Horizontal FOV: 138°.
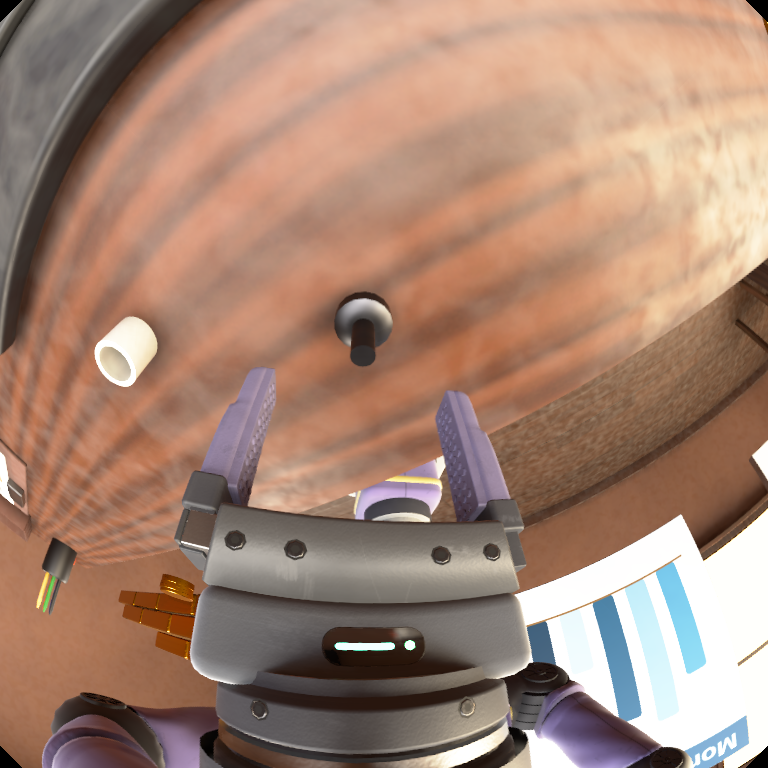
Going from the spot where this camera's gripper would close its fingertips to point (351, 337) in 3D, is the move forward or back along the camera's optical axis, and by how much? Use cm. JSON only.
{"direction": "forward", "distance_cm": 2.7}

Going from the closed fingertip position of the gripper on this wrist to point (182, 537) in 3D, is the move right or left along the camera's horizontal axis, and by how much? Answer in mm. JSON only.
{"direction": "left", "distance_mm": 38}

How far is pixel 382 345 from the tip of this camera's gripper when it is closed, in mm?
67

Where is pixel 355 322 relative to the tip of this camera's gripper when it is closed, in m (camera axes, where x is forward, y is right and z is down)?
(0.034, -0.005, -0.037)

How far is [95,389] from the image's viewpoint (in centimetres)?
19.8

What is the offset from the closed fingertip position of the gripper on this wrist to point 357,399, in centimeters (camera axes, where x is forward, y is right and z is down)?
(8.7, -0.8, 0.6)

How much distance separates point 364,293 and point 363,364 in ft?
0.139

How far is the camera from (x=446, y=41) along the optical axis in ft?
0.273

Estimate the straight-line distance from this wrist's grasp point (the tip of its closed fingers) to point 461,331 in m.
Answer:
0.088

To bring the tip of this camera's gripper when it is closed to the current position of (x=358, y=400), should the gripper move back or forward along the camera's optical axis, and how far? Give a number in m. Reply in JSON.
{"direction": "forward", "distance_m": 0.087}

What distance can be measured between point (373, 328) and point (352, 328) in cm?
1.1

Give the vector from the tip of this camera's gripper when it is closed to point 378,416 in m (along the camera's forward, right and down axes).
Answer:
(0.098, 0.006, 0.019)

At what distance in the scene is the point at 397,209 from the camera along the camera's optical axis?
140 millimetres

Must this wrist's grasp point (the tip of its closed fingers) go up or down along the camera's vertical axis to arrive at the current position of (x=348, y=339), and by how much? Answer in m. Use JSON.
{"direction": "up", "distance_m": 0.029}

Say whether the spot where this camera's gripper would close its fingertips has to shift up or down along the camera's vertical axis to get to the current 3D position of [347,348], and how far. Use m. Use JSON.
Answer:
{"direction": "up", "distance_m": 0.026}

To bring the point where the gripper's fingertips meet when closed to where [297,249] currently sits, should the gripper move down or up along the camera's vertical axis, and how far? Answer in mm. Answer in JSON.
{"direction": "up", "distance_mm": 74}

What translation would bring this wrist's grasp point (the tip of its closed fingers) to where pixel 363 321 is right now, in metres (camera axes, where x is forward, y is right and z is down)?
(0.031, -0.001, -0.037)

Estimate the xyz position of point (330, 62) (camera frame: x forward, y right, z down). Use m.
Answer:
(0.090, -0.024, -0.146)

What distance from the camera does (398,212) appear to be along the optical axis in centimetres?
14.1

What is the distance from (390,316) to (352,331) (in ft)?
0.075
